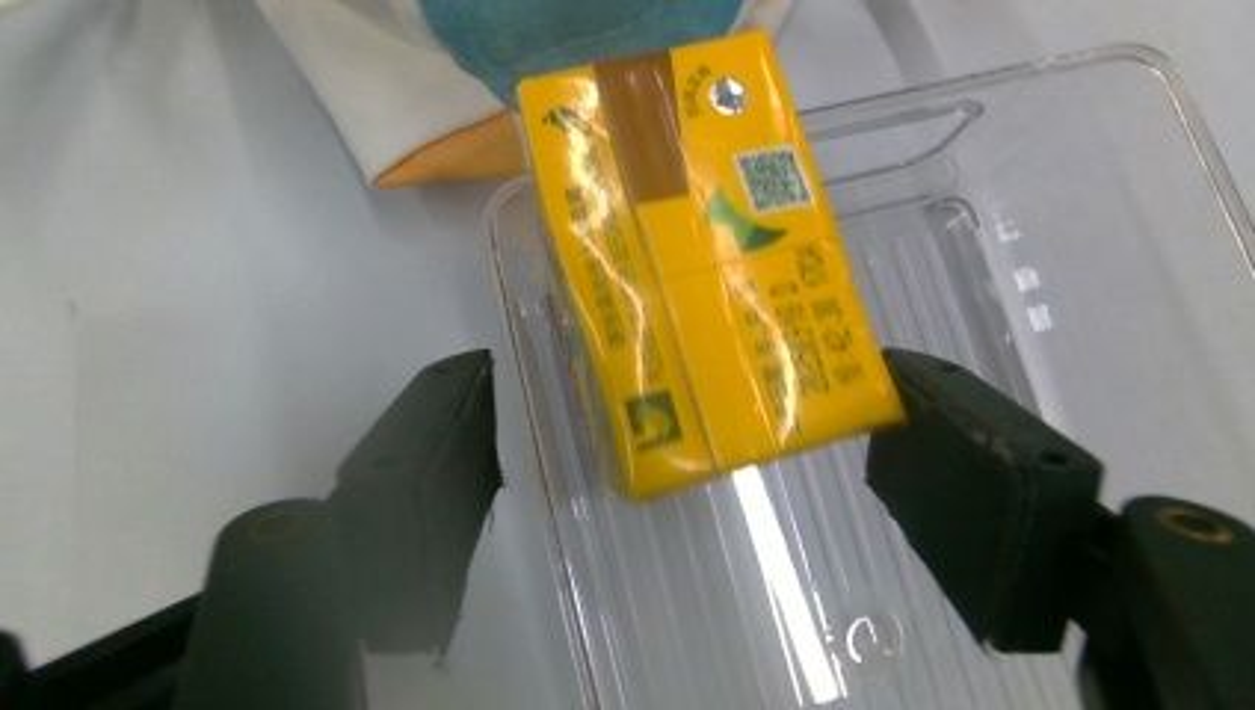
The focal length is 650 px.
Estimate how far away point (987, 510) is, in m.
0.07
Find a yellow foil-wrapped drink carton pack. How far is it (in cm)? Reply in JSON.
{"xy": [726, 338], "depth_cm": 10.4}
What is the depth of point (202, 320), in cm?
20.2
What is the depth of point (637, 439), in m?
0.10
